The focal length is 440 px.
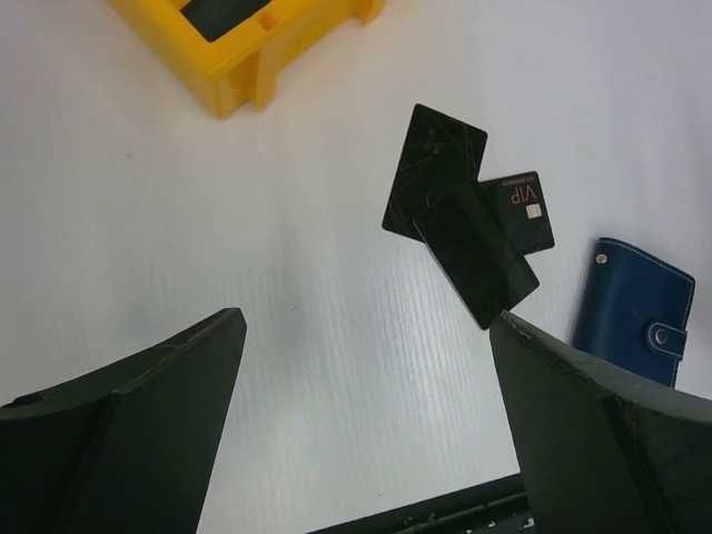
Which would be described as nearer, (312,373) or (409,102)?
(312,373)

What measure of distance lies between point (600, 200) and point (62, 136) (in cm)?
33.5

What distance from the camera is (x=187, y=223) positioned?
0.235 meters

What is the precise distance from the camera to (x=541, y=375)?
107 millimetres

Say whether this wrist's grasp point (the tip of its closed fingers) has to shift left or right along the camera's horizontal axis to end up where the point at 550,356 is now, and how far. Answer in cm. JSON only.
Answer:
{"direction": "right", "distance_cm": 4.4}

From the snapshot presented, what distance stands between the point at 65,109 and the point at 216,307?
0.423 feet

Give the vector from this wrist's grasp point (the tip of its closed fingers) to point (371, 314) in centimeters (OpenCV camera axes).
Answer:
(0.5, 0.8, 10.9)

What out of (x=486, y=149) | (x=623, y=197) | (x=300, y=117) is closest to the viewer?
(x=300, y=117)

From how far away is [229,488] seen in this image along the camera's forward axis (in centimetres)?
23.2

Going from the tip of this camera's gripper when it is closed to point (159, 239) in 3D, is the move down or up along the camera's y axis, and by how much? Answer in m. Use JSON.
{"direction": "up", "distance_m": 0.034}

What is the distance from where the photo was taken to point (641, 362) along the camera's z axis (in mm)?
286

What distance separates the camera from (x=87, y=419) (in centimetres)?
6.9

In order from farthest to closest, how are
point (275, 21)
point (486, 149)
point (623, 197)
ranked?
point (623, 197)
point (486, 149)
point (275, 21)

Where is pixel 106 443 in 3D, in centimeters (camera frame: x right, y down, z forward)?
(-4.4, 3.0, 7.4)

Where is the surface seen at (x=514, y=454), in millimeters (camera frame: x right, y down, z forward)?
(98, 120, 277)

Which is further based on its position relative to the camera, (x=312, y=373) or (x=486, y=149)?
(x=486, y=149)

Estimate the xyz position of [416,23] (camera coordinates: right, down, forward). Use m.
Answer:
(0.035, -0.158, 0.279)

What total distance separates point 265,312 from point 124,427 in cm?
16.4

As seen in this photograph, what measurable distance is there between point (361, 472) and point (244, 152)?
0.640ft

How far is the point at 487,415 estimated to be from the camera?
0.274 meters

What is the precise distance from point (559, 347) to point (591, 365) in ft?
0.040

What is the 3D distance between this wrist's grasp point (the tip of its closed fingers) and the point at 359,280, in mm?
109

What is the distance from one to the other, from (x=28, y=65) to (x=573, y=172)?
33.1 centimetres

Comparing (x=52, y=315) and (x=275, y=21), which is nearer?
(x=275, y=21)

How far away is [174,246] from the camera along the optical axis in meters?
0.233

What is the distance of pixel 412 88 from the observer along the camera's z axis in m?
0.275

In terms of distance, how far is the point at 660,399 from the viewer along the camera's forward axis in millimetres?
77
